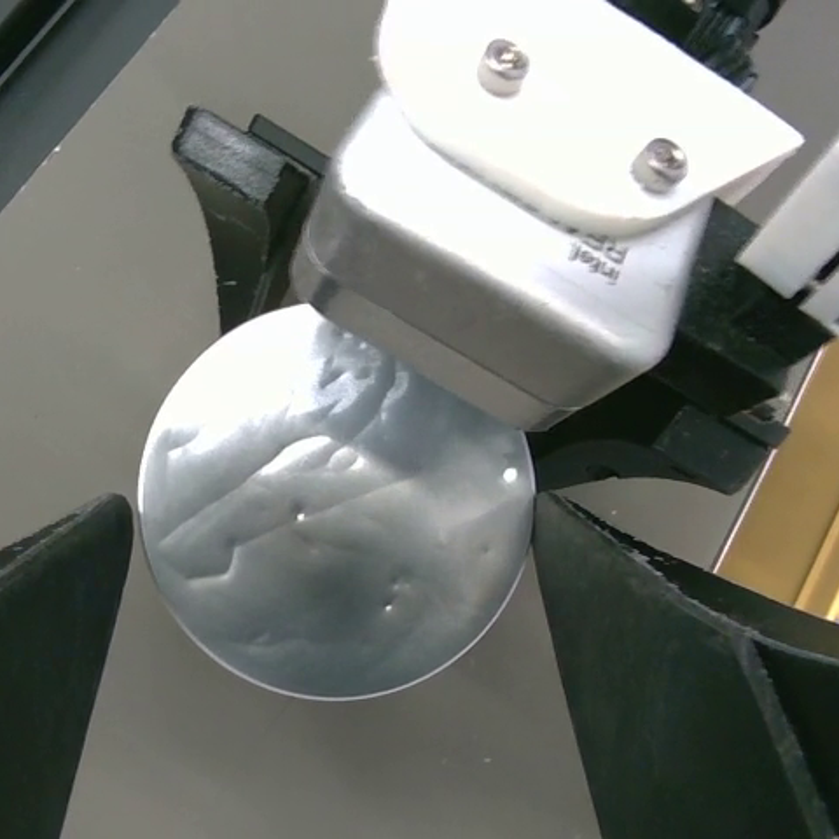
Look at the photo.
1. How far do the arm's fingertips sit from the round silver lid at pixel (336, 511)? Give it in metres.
It's 0.012 m.
